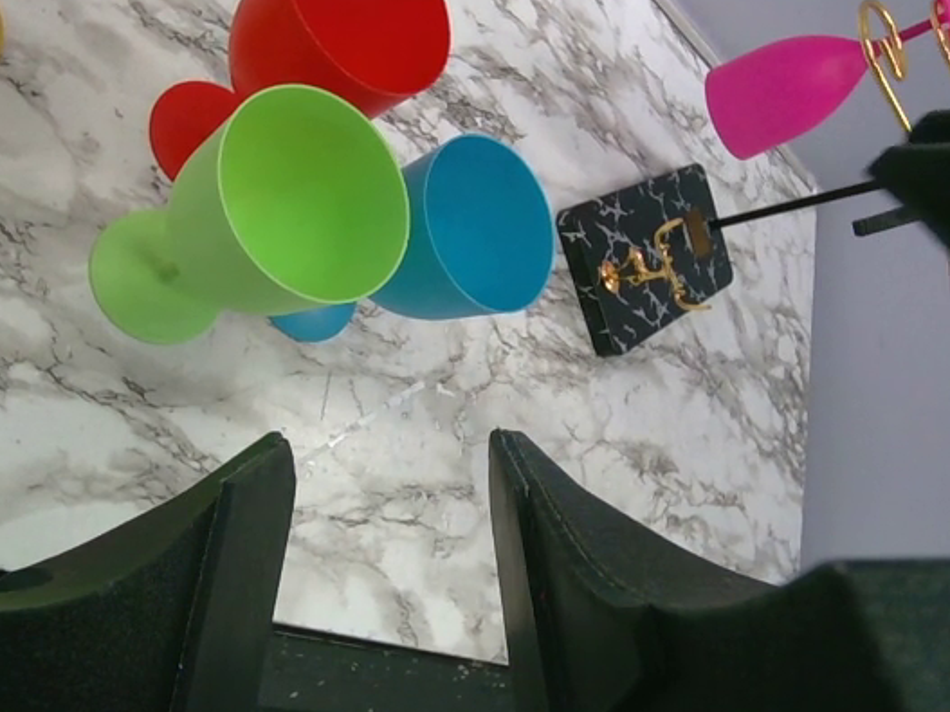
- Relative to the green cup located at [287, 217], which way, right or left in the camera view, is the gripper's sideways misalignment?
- Right
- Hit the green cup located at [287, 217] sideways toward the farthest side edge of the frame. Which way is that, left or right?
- Right
